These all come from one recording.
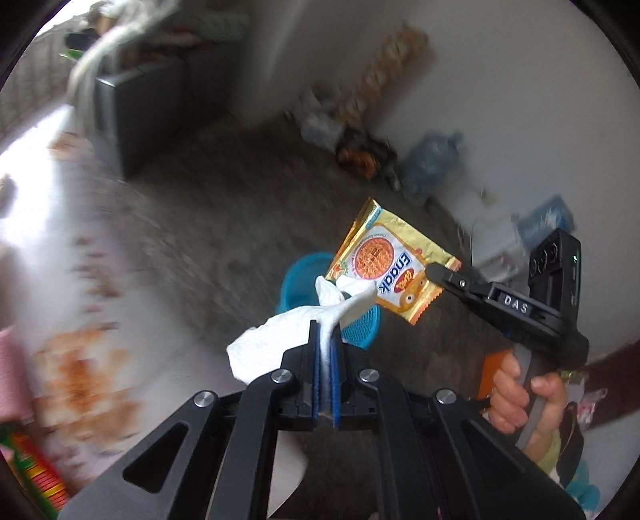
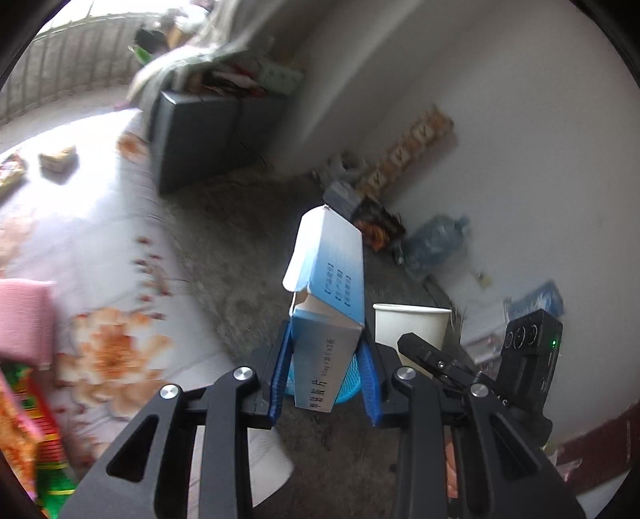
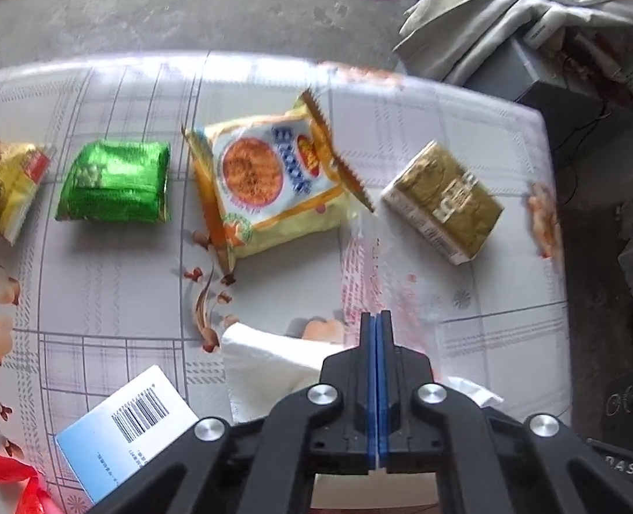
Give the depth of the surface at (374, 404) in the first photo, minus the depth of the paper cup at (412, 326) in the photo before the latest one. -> -115mm
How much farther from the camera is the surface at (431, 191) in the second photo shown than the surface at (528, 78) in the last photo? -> 905mm
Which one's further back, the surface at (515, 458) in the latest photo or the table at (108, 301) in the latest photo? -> the table at (108, 301) in the latest photo
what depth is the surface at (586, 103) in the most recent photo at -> 548mm
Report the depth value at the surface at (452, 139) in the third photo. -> 287mm
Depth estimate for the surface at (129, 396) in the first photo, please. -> 149mm
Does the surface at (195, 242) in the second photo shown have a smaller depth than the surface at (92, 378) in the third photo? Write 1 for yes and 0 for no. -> 0
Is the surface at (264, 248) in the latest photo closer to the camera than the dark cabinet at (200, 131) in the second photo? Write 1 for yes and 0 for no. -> 1
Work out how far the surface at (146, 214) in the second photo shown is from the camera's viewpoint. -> 265mm
